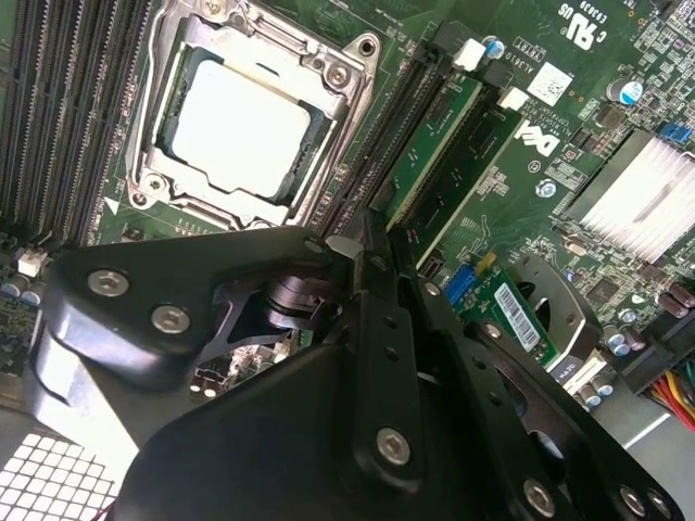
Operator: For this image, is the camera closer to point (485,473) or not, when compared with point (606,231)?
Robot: Yep.
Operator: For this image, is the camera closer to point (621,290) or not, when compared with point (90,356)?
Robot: Nope.
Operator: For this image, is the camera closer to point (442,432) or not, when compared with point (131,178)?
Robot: Yep.
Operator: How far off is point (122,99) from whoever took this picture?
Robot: 15.8 centimeters.
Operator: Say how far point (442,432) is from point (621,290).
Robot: 17.3 centimeters.
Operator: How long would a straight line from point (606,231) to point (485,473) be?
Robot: 14.5 centimeters.
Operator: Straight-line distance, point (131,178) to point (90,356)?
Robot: 12.1 centimeters.
